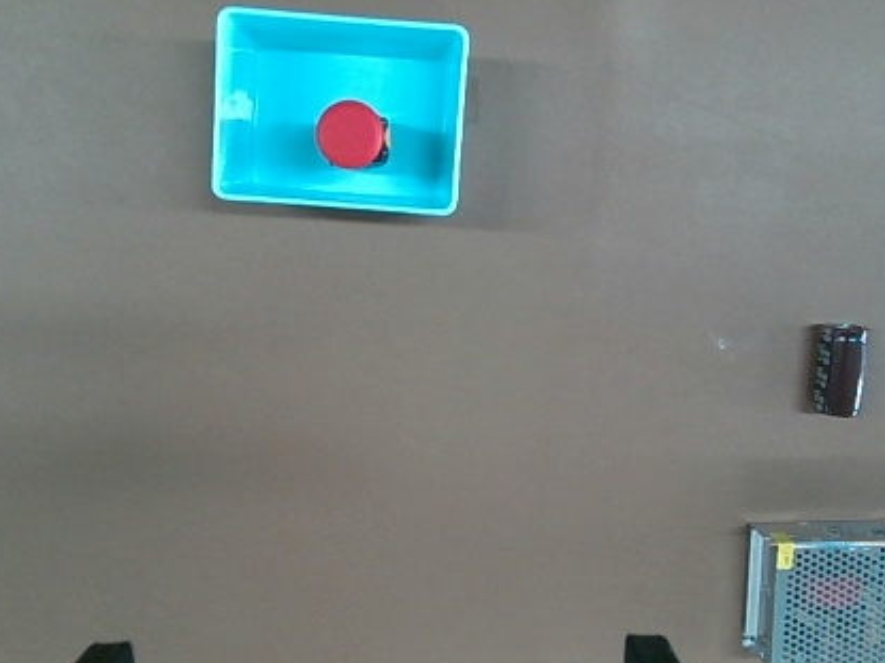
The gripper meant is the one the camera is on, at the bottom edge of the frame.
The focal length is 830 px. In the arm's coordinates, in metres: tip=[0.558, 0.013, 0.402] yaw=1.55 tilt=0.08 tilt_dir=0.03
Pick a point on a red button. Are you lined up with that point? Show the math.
Red button: at (352, 133)
Going straight down, the gripper lands at: (420, 334)
Gap right in the picture: about -0.035 m
Gap up in the picture: about 0.129 m
Picture right, in the arm's axes = (cos(yaw), sin(yaw)) = (cos(1.55), sin(1.55)) = (0.021, 1.000)
Picture up, in the arm's axes = (-sin(yaw), cos(yaw)) = (-1.000, 0.021)
Move = gap right * picture right + gap up * picture up = -0.035 * (0.021, 1.000) + 0.129 * (-1.000, 0.021) = (-0.130, -0.032) m
New position = tip + move = (0.558, 0.013) + (-0.130, -0.032) = (0.428, -0.019) m
Length of the move = sqrt((-0.130)^2 + (-0.032)^2) = 0.134 m
Lined up (within 0.02 m)? 0.134 >= 0.02, so no
